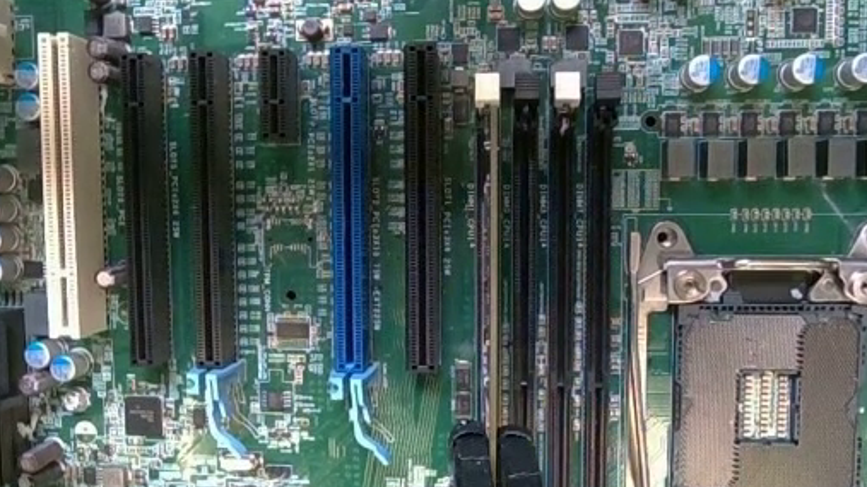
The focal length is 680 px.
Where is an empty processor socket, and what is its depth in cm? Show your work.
Position in the image: (766, 398)
Edges: (675, 402), (854, 409)
Apparent size = sqrt((854 - 675)**2 + (409 - 402)**2) = 179 px
Physical size ~ 4.9 cm
Distance = focal length * physical size / apparent size = 680 * 4.9 / 179 = 18.6 cm
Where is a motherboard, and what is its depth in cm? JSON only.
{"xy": [315, 262], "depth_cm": 19.7}
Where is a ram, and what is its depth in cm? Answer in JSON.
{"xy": [488, 277], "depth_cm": 18.9}
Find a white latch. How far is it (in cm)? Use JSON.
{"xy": [484, 89], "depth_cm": 17.1}
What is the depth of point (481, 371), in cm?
19.3
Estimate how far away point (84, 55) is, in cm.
18.9
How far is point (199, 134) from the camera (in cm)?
18.9
